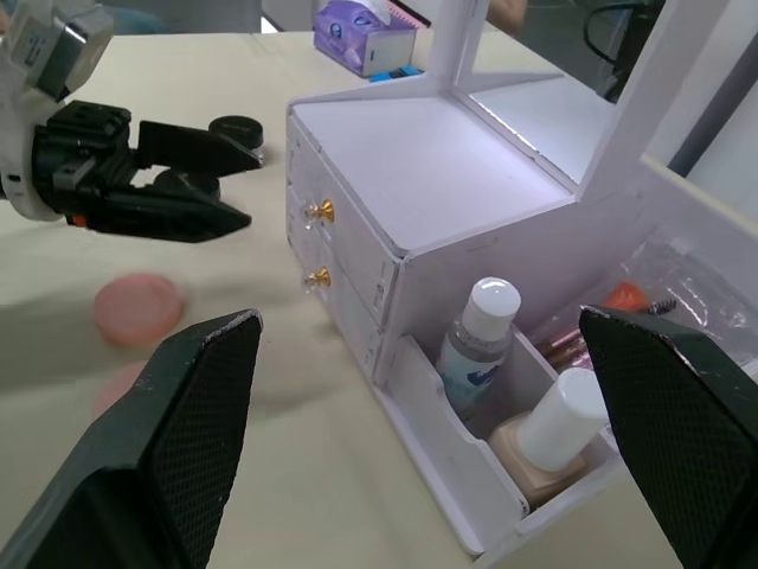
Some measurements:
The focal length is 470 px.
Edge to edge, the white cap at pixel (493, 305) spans 21mm.
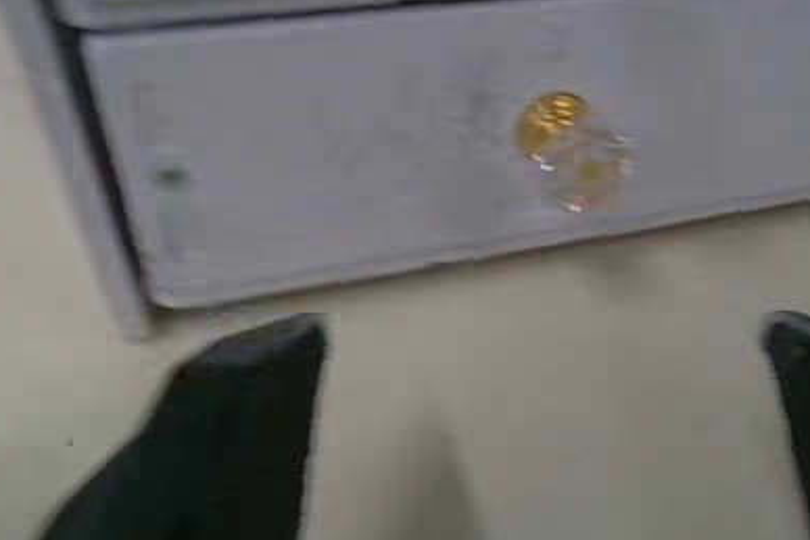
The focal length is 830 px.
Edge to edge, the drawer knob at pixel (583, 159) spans 16mm.
